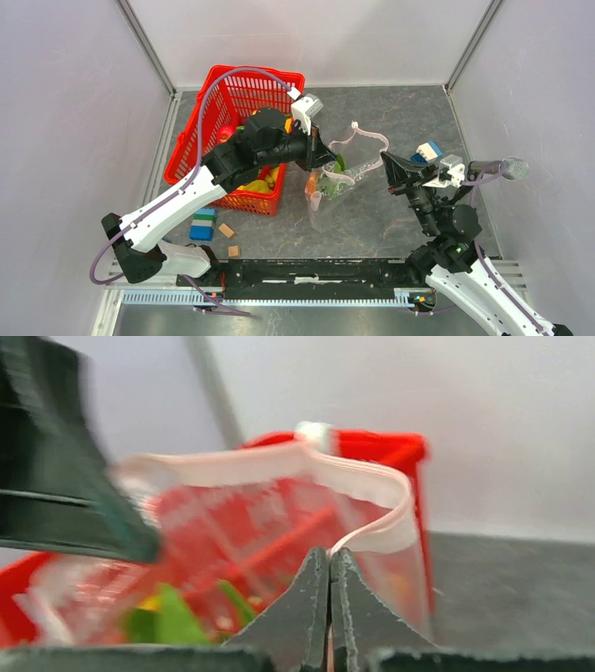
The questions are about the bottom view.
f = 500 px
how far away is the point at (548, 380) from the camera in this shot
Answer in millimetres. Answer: 634mm
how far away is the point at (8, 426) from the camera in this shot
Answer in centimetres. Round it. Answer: 23cm
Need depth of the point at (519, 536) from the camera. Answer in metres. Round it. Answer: 0.74m
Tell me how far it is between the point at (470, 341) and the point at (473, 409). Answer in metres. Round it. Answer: 0.10m
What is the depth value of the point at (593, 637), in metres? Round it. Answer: 0.52m
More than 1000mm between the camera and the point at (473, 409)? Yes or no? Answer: no
